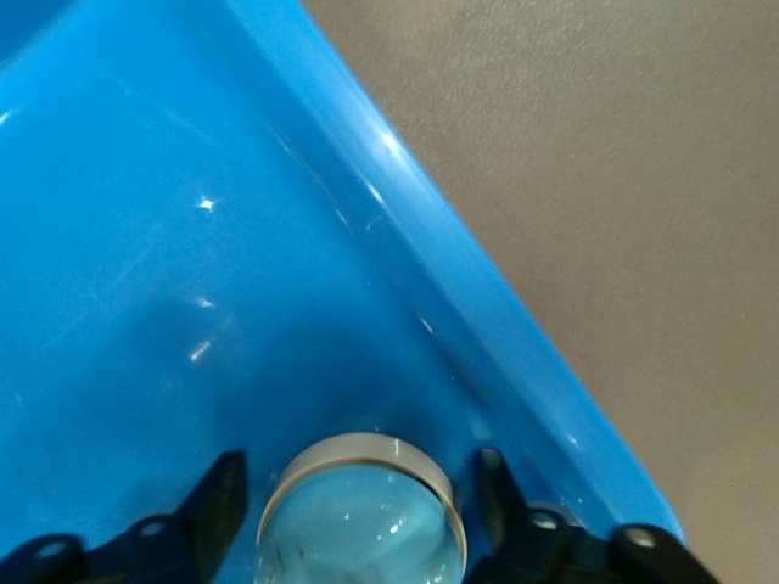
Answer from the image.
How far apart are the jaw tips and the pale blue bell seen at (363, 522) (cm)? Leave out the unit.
4.4
